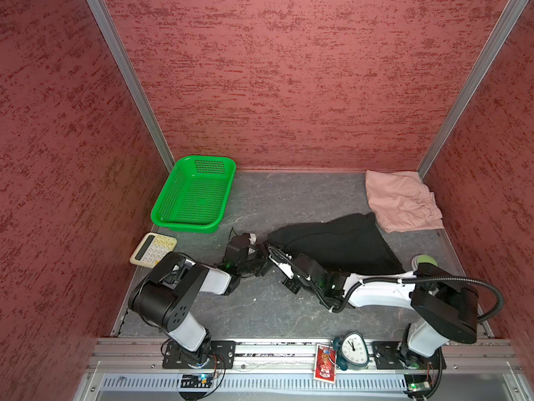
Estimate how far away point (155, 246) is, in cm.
95.3
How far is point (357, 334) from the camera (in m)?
0.749
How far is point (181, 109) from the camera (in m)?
1.014
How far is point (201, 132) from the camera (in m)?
1.098
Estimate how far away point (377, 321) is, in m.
0.823
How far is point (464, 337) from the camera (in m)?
0.454
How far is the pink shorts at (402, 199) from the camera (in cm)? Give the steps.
Edge pixels: (368, 202), (435, 196)
Real span: about 28.9 cm
Span in the image = sqrt((435 - 368)^2 + (202 - 196)^2) = 67 px
Focal length: about 260 px
Depth = focal length * real span / span in the image = 260 * 28.9 / 67 = 112.1 cm
